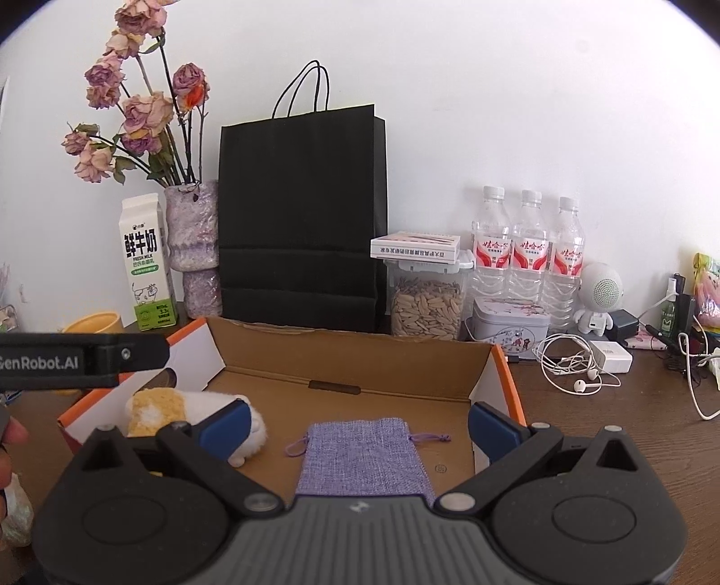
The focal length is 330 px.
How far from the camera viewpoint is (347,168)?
0.403 meters

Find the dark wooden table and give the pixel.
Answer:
(629,427)

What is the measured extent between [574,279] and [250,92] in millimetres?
647

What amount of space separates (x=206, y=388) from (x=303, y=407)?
122 mm

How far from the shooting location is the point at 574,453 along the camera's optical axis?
0.073 meters

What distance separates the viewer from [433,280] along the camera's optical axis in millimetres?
429

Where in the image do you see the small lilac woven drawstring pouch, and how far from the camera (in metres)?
(364,452), 0.258 metres

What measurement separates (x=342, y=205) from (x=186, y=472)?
1.331 ft

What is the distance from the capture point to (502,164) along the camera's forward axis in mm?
454

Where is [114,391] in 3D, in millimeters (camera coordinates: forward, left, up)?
(231, 217, -59)

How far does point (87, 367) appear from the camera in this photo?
106mm

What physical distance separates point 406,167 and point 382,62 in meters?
0.195

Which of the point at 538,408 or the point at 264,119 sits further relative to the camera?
the point at 264,119

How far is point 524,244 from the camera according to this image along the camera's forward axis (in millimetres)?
448

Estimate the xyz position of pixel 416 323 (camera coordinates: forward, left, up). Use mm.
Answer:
(455, -75, 2)

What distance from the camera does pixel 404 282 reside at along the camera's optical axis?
0.443m

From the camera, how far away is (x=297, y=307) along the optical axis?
494mm

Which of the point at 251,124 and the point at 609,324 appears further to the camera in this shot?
the point at 609,324

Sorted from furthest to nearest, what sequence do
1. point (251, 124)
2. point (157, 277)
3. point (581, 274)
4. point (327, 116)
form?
point (157, 277) → point (581, 274) → point (251, 124) → point (327, 116)
